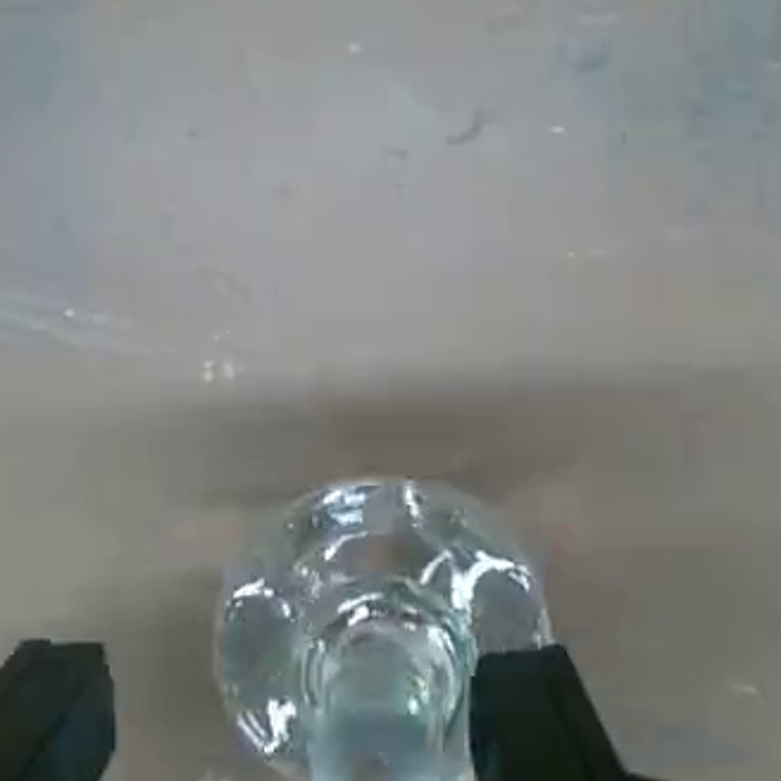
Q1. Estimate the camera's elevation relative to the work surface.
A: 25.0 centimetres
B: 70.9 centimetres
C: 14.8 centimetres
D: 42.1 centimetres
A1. A

